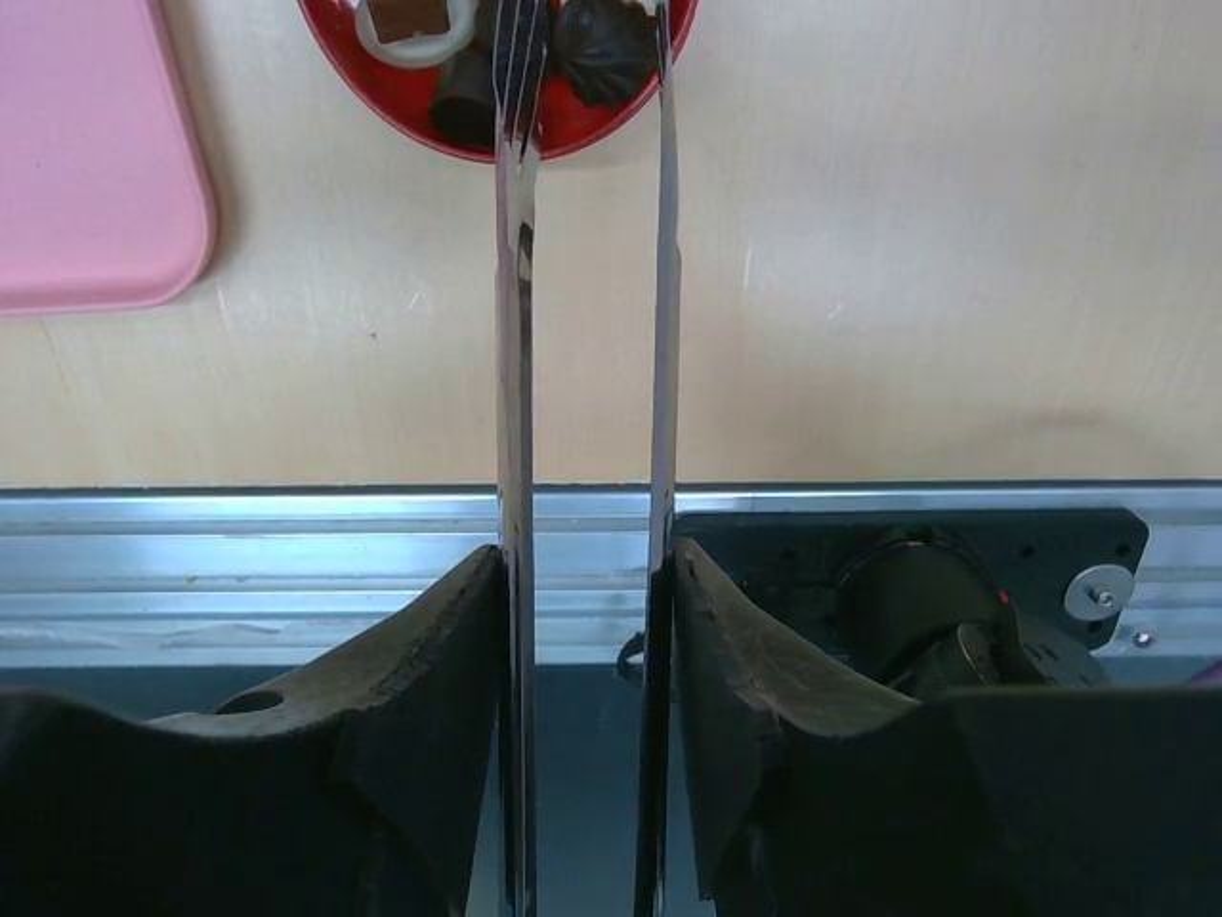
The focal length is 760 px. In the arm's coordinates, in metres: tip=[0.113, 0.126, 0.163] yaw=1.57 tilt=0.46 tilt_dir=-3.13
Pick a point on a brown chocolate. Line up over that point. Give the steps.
Brown chocolate: pixel (405, 27)
Where the gripper would land: (602, 360)
Error right in the picture: about -0.051 m
Error up in the picture: about 0.105 m
Picture right, in the arm's axes = (cos(yaw), sin(yaw)) = (cos(1.57), sin(1.57)) = (0.001, 1.000)
Picture up, in the arm's axes = (-sin(yaw), cos(yaw)) = (-1.000, 0.001)
Move = error right * picture right + error up * picture up = -0.051 * (0.001, 1.000) + 0.105 * (-1.000, 0.001) = (-0.105, -0.051) m
Goal = tip + move = (0.113, 0.126) + (-0.105, -0.051) = (0.008, 0.075) m
Distance to move = sqrt((-0.105)^2 + (-0.051)^2) = 0.117 m
Lined up already (within 0.02 m)? 0.117 >= 0.02, so no
